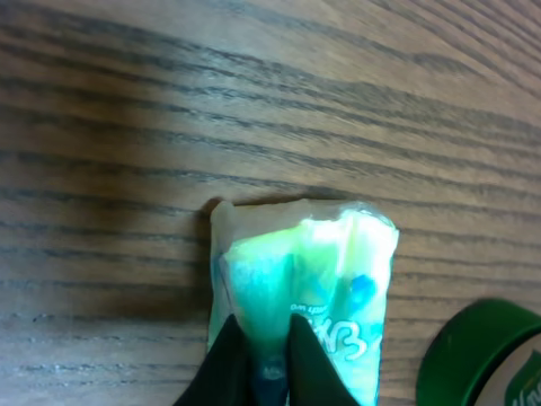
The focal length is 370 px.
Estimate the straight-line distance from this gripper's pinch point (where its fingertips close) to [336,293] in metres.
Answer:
0.019

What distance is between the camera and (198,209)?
0.319ft

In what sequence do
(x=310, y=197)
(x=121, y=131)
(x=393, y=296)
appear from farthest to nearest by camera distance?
(x=393, y=296) > (x=310, y=197) > (x=121, y=131)

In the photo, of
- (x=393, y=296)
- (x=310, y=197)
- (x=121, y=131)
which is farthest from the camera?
(x=393, y=296)

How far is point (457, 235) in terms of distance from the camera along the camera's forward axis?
134mm

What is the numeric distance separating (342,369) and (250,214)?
5.1 centimetres

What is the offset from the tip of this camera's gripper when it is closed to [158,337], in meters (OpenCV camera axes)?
(-0.033, 0.003, 0.006)

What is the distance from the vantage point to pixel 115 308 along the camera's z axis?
0.095m

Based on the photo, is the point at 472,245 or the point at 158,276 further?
the point at 472,245

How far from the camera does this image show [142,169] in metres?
0.090

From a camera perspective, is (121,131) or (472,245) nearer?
(121,131)

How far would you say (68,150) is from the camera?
0.273ft

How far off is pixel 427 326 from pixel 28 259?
134 mm

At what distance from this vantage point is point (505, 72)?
0.410 ft

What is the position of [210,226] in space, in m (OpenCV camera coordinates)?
(-0.016, 0.006, 0.099)

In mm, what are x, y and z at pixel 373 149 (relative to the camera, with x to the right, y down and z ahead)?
(32, -17, 113)

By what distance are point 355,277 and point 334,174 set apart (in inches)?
1.23

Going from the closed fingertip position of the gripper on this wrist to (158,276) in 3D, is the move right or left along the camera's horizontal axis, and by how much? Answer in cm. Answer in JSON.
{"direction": "left", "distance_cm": 3.1}

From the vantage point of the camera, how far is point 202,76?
9.0cm

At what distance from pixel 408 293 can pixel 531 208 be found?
6.6 cm

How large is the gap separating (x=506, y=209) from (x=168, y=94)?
0.132m

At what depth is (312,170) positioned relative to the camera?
107 mm

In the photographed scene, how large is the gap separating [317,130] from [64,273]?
7.5 centimetres

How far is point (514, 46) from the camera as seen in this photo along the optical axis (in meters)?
0.124

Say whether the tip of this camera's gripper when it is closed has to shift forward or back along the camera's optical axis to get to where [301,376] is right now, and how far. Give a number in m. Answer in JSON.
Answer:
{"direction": "back", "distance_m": 0.030}

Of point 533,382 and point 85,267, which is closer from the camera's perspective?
point 85,267

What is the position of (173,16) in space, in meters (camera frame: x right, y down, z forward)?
(-0.023, -0.043, 0.085)
